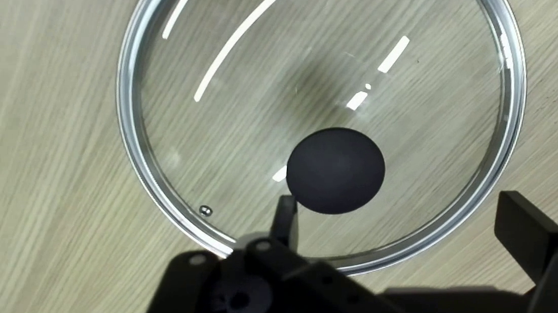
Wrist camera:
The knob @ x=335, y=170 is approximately 57 millimetres in width.
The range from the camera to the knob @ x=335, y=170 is 212 millimetres.
